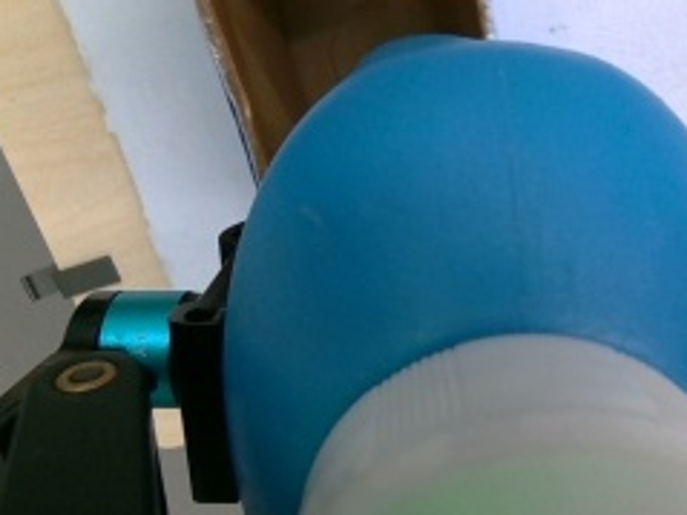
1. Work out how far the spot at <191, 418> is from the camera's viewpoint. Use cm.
10.2 cm
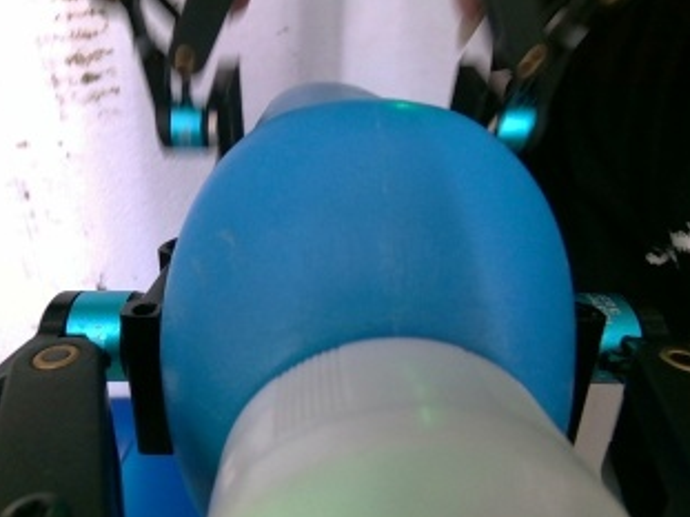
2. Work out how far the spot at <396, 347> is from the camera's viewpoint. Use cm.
6.4 cm
